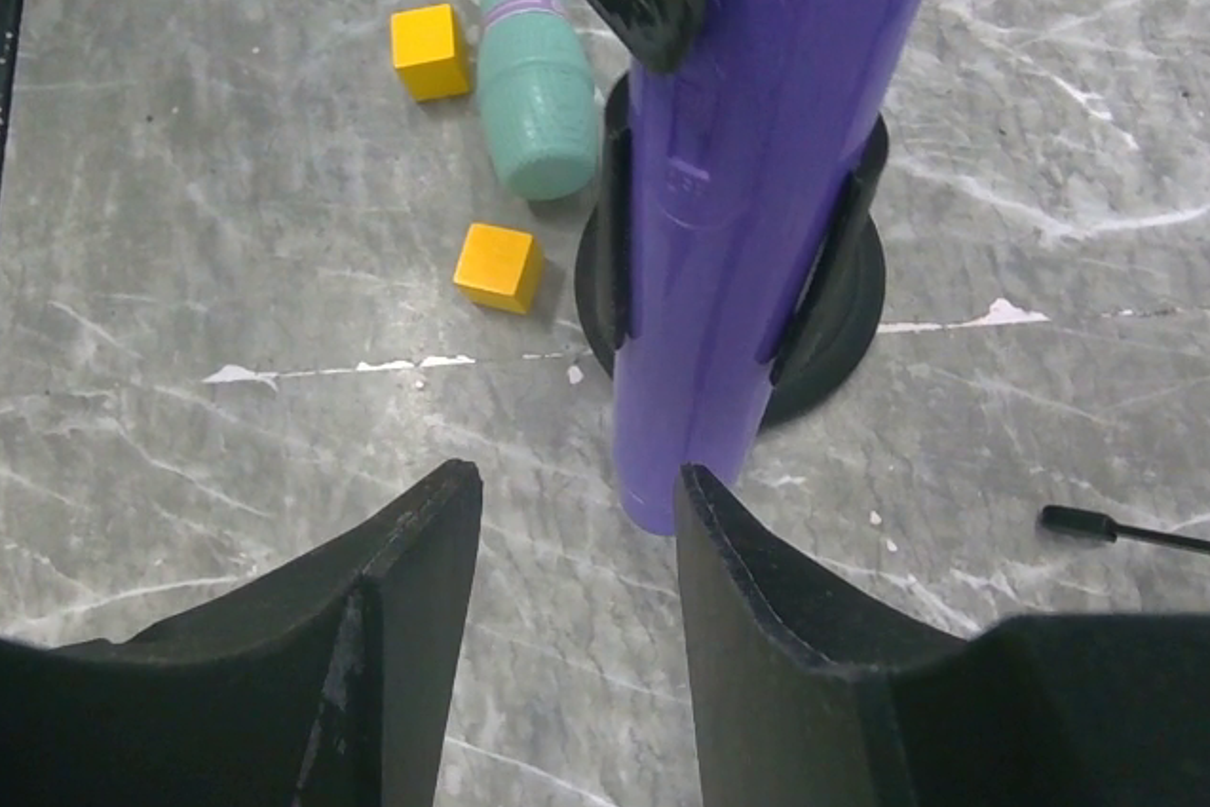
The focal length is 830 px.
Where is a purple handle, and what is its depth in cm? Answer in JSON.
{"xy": [751, 122], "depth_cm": 10.0}
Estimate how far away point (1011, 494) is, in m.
0.291
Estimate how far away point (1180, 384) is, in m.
0.292
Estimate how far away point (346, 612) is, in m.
0.081
